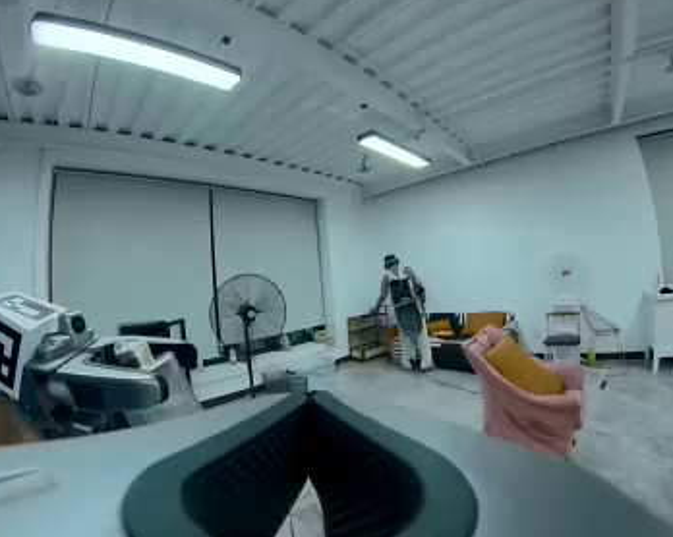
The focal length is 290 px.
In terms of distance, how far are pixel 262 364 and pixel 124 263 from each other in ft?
6.806

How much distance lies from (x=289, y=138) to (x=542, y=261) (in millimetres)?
3520

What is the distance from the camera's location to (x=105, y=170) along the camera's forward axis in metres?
2.510

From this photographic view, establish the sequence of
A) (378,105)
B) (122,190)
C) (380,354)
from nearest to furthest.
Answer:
(378,105)
(122,190)
(380,354)

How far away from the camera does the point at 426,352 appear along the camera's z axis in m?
3.702

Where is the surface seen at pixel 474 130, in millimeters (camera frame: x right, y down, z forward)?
(1734, -1699, 3282)

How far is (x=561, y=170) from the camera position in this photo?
3.194 metres

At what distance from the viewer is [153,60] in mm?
1211

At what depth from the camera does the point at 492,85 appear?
2337mm

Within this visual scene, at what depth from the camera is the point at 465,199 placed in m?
4.140

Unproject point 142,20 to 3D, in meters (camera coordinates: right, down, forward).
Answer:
(-1.169, -1.531, 1.239)

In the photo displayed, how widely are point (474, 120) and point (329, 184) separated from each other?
8.104 ft

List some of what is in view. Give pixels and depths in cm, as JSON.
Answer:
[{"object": "pink chair", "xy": [525, 400], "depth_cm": 134.6}]

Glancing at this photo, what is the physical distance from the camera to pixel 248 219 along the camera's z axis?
387.0 cm

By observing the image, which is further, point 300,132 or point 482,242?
point 482,242

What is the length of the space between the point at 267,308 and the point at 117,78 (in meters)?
2.496

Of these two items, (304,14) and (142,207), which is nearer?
(304,14)

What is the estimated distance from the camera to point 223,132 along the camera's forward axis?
2850mm
